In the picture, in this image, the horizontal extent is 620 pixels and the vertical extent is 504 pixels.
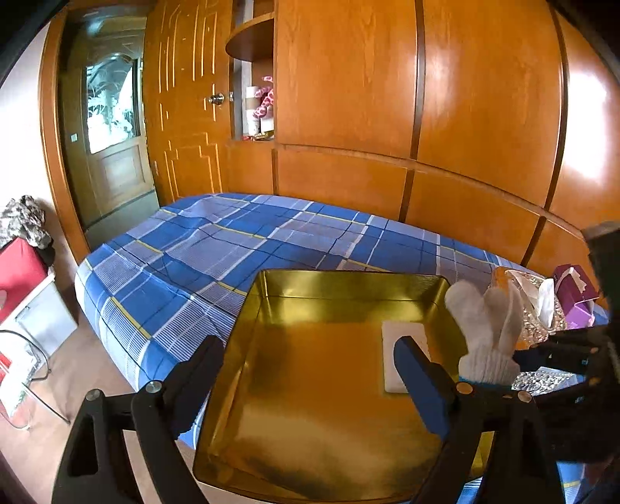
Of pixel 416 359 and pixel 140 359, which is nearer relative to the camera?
pixel 416 359

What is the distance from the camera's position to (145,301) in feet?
1.10

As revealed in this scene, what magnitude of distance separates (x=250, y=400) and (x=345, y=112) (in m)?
0.61

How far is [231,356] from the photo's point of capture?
230mm

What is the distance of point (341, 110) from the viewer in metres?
0.48

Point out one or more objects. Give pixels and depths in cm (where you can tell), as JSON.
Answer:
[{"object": "tray", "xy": [310, 407], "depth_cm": 22.2}, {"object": "red case", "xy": [19, 268]}, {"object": "blue plaid sheet", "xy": [233, 240], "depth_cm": 49.1}, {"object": "purple box", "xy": [577, 295]}]

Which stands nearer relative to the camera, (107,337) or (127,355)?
(127,355)

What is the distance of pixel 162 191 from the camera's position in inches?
61.57

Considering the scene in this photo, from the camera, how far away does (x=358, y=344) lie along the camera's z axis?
28.8 cm

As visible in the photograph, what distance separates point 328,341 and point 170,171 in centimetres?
169.9

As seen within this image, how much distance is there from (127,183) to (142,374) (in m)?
3.44

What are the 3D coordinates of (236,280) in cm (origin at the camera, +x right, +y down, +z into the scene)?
(-12.0, 1.6, 38.7)

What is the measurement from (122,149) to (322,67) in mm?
3267

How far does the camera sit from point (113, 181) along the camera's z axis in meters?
2.22

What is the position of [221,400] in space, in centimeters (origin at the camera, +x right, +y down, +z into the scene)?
(-8.6, 12.7, 20.1)

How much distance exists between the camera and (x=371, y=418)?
0.21 meters

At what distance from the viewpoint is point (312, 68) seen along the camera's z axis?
0.44 metres

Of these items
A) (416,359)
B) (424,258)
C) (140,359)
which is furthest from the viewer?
(424,258)
